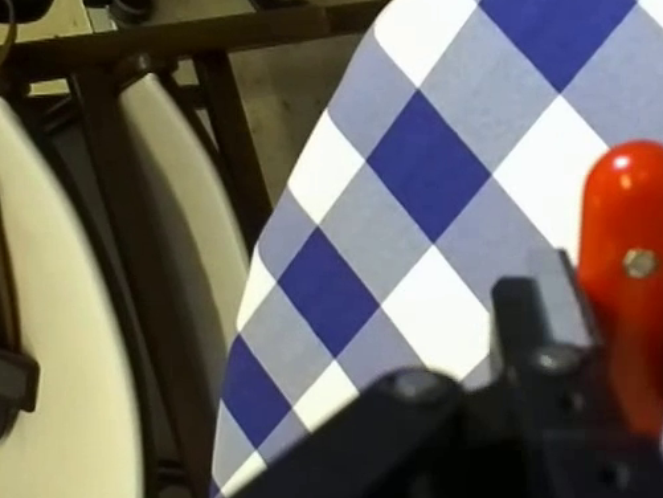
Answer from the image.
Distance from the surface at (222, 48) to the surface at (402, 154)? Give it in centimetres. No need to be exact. 71 cm.
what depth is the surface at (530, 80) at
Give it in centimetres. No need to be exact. 33 cm.
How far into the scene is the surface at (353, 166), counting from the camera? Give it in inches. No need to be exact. 16 in.
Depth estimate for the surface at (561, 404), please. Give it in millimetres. 118 mm.
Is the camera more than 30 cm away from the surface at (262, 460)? Yes.
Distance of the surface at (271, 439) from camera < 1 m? Yes.
